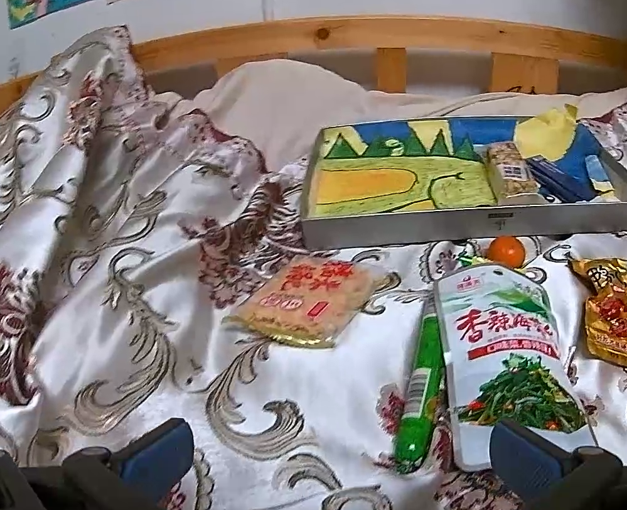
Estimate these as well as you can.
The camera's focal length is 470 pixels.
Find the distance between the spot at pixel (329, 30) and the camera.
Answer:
Roughly 68.2cm
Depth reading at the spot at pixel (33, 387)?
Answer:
Roughly 24.4cm
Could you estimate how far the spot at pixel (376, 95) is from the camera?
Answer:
Roughly 68.9cm
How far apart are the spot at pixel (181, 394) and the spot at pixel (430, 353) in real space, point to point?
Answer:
Roughly 15.6cm
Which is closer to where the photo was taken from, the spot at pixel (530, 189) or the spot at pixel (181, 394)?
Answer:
The spot at pixel (181, 394)
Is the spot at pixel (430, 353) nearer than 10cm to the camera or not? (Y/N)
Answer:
N
